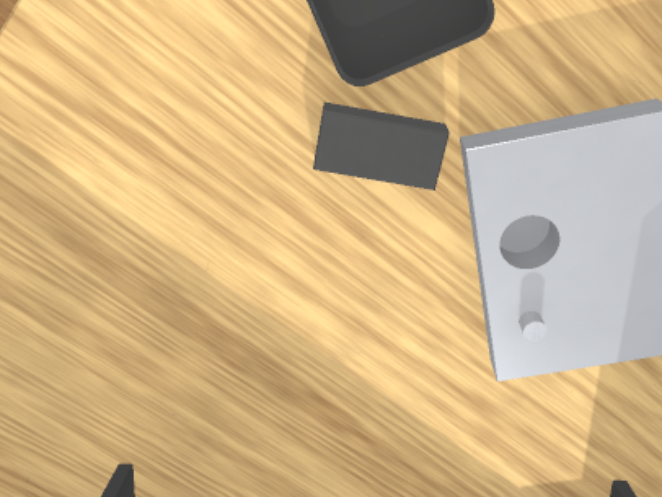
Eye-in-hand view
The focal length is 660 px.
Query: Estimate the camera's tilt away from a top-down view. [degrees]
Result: approximately 26 deg
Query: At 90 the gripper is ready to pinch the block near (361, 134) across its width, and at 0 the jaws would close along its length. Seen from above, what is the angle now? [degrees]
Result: approximately 8 deg
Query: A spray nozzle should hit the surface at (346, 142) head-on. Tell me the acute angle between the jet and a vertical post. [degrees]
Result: approximately 0 deg
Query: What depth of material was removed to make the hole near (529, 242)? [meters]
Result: approximately 0.023 meters
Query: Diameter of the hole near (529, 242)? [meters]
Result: approximately 0.035 meters
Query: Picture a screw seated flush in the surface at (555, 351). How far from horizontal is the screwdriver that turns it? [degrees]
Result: approximately 90 deg
